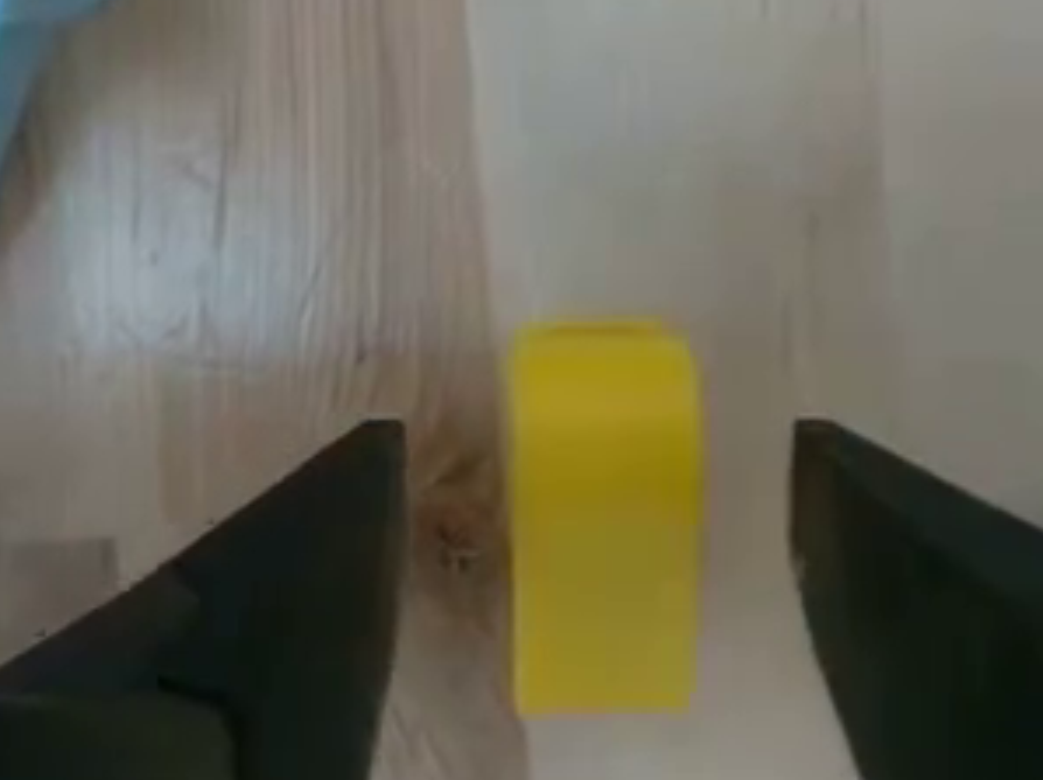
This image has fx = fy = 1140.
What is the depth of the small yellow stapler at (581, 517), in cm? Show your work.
Physical size ≈ 1.8 cm
Edges: (509, 517), (701, 517)
Apparent size = 701 - 509 = 192 px
Depth = focal length × physical size / apparent size = 1140 × 1.8 / 192 = 10.7 cm
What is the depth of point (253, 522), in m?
0.080
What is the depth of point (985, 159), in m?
0.124
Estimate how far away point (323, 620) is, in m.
0.074
